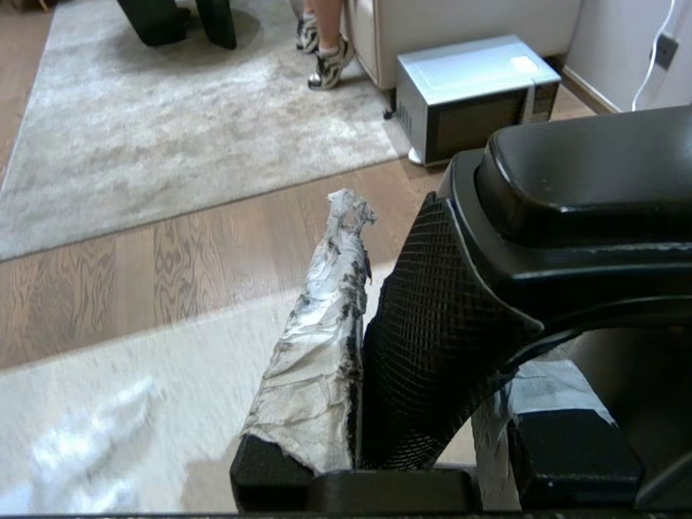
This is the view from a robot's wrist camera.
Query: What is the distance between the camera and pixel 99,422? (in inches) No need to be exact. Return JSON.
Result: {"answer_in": 14}
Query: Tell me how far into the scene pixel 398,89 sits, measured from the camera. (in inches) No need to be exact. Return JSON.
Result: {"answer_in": 75}
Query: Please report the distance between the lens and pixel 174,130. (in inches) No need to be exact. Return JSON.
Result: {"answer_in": 86}
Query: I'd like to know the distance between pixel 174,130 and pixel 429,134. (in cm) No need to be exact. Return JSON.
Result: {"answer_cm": 119}
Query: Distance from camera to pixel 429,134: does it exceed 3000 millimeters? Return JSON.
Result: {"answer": false}
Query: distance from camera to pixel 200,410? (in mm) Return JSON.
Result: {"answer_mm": 355}
